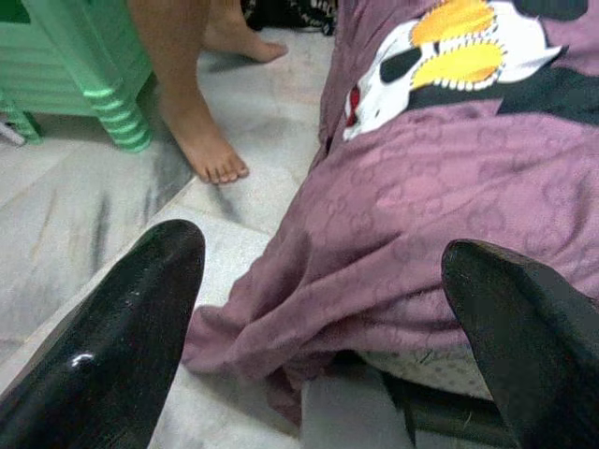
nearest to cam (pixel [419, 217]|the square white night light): not in this picture
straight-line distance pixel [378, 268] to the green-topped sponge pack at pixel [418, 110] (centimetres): not in view
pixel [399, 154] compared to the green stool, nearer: pixel [399, 154]
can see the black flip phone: no
